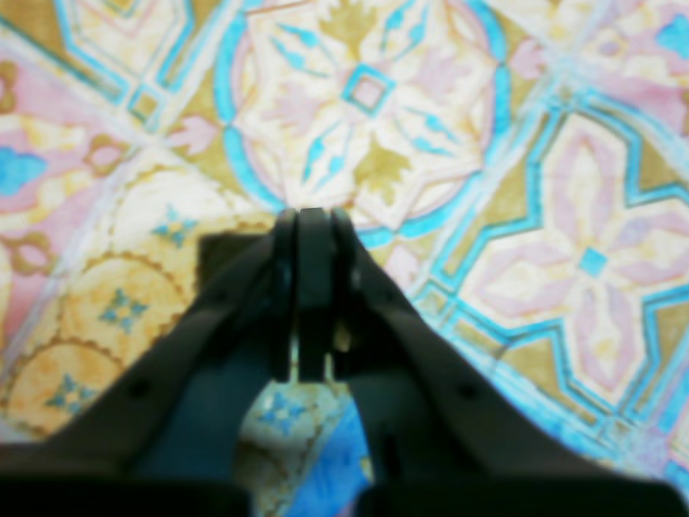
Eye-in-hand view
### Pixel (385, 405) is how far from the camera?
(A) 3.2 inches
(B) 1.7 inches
(A)

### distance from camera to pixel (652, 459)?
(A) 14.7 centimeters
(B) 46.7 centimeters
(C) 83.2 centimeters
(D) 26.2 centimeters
(A)

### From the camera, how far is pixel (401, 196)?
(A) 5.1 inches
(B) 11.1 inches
(A)

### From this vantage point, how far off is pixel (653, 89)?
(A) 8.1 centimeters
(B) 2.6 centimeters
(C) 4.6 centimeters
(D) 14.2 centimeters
(D)

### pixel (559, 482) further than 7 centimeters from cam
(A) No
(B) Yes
(A)

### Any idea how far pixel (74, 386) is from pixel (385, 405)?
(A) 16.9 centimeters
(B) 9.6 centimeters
(B)

